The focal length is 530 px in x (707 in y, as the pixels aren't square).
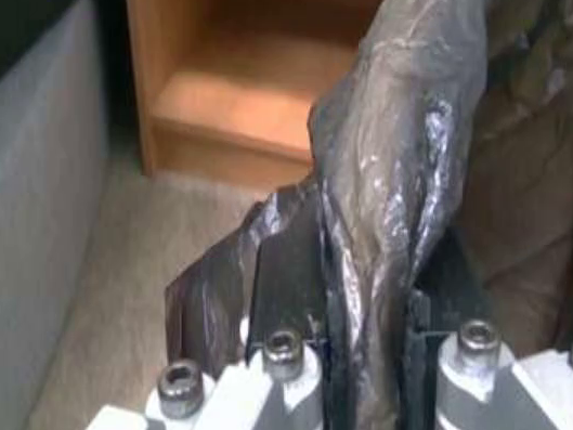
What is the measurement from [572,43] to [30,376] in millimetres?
409

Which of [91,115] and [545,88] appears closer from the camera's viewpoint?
[545,88]

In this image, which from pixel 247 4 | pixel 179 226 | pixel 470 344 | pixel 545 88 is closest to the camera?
pixel 470 344

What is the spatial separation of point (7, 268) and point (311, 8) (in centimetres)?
48.6

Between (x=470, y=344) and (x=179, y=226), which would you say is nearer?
(x=470, y=344)

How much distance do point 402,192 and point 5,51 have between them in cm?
34.9

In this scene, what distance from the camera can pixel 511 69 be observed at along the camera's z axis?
0.161 m

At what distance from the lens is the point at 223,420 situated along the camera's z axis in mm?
82

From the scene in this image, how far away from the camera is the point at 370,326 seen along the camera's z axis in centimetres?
10.4

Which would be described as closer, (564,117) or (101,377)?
(564,117)

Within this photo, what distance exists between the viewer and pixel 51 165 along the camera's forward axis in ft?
1.371

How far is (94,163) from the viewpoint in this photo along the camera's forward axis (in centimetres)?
50.5

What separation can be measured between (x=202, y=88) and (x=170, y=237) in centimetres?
13.4

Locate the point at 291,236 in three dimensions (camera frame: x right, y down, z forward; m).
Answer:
(0.001, 0.004, 0.128)

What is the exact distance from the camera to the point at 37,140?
1.283ft

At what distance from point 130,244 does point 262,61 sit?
228mm

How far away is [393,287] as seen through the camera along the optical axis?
105 millimetres

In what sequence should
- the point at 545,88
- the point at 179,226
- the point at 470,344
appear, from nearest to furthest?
the point at 470,344
the point at 545,88
the point at 179,226

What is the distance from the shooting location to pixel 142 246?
541 millimetres

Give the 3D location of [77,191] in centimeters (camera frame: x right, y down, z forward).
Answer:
(-18.3, -1.6, 47.1)

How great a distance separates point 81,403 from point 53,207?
0.121 metres

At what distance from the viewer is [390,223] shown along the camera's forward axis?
10.7 centimetres

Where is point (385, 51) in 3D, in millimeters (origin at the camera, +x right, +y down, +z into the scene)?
(23, -29, 124)
